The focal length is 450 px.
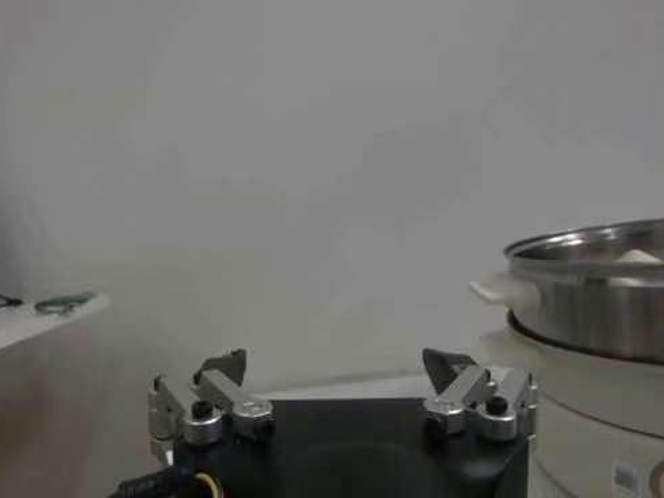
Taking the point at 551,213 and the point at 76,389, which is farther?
the point at 76,389

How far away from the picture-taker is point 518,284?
393 millimetres

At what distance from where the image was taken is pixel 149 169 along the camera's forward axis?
735mm

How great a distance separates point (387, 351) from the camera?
75.4cm

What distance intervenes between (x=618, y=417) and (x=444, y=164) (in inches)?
18.16

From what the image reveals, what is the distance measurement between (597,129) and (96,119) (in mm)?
808

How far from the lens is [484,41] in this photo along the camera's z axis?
689mm

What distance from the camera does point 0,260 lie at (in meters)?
0.767

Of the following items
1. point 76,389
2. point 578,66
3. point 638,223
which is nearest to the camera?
point 638,223

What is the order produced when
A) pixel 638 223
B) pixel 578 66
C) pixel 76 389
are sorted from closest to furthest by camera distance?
pixel 638 223 < pixel 578 66 < pixel 76 389

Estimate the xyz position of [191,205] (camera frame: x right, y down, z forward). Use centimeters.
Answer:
(-23.7, -7.4, 73.8)

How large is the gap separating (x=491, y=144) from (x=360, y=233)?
24.8cm

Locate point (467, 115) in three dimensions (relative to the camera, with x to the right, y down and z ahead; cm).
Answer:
(21.0, -20.8, 70.4)

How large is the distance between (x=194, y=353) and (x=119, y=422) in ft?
0.657

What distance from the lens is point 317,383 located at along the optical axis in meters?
0.760

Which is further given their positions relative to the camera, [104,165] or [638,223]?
[104,165]

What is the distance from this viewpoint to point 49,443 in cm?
80.1

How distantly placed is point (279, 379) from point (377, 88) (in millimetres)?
509

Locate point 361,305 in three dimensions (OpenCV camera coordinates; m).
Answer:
(0.049, 0.094, 0.746)

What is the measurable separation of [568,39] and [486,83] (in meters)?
0.134

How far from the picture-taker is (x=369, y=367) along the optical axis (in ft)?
2.482

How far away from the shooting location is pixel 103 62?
721mm
